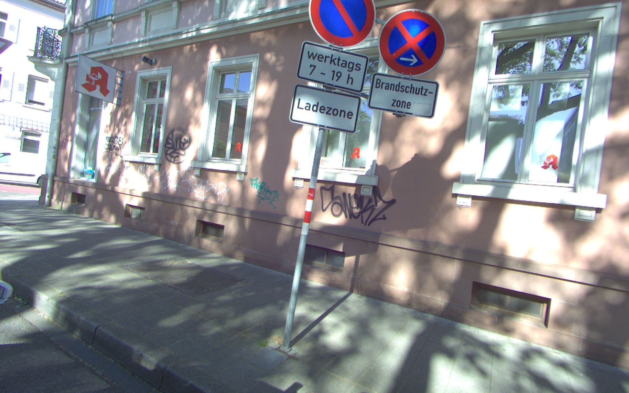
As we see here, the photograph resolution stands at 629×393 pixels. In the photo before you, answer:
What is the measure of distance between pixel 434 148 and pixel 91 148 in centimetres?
980

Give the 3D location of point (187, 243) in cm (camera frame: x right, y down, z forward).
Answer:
(-256, 74, 645)

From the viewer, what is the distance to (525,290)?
3.62 metres

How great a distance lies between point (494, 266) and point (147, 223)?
674 cm

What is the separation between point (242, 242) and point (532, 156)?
14.7 feet

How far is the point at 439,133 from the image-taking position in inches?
167

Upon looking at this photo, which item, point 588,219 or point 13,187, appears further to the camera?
point 13,187

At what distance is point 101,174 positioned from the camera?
27.6ft

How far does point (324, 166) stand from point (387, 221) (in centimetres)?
141

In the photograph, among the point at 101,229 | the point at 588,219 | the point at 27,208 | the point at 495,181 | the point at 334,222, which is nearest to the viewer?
the point at 588,219

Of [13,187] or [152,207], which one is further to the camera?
[13,187]

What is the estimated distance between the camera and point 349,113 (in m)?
2.70

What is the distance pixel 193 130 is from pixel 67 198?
530 centimetres

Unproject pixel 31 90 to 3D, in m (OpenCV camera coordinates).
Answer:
(-19.79, -7.65, 22.49)

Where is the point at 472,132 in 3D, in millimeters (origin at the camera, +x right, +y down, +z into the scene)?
(1978, -886, 4081)

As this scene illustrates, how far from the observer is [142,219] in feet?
24.8

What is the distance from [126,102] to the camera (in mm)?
8017

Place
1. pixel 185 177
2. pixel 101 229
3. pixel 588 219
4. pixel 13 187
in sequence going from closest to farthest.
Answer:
pixel 588 219, pixel 185 177, pixel 101 229, pixel 13 187

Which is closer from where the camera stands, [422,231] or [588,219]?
[588,219]

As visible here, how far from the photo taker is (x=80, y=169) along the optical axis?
9357 millimetres

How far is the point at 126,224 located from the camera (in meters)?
7.57

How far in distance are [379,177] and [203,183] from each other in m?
3.66

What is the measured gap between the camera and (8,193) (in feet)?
47.3
